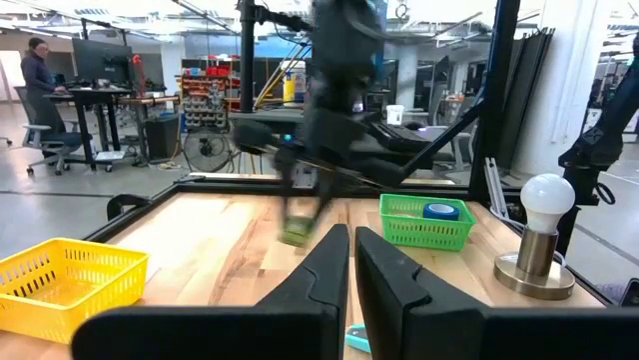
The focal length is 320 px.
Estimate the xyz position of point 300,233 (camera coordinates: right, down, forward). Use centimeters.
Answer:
(-2.5, 5.6, 36.2)

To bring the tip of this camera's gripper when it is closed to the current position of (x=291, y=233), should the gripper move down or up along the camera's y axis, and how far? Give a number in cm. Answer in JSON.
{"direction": "down", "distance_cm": 3.7}

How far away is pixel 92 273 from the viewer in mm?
437

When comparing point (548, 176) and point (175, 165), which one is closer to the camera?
point (548, 176)

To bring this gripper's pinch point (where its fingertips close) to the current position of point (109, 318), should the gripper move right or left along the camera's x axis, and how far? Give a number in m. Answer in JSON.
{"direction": "left", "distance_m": 0.034}

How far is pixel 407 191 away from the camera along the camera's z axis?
0.88 m

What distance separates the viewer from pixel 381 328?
7.5 centimetres

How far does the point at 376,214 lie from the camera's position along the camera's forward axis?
2.432ft

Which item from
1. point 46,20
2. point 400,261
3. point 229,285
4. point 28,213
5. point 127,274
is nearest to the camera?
point 400,261

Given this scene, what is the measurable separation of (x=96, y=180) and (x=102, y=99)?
2.921 ft

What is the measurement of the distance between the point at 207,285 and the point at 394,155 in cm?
82.2

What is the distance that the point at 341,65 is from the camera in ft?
0.94

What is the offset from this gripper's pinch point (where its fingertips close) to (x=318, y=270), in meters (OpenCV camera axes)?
(-0.011, 0.001, -0.036)

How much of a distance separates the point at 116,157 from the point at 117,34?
193.8 centimetres

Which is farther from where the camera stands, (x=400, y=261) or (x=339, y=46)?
(x=339, y=46)

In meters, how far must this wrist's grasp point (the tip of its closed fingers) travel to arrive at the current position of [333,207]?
0.67

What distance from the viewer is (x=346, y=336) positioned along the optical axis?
369 millimetres

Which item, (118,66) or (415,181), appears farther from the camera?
(118,66)

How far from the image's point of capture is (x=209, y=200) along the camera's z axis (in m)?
0.81

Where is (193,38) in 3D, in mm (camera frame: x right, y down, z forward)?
(-1787, -2003, 4445)

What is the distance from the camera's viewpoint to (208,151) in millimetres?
3580

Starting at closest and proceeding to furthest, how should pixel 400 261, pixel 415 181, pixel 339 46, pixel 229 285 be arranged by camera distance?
pixel 400 261 → pixel 339 46 → pixel 229 285 → pixel 415 181

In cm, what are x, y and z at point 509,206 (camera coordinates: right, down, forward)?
(46.7, 5.7, 80.1)

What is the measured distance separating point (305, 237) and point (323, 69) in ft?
0.60

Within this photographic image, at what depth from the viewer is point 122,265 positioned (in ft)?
1.39

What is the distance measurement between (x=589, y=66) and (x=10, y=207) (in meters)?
5.67

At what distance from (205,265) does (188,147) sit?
134.44 inches
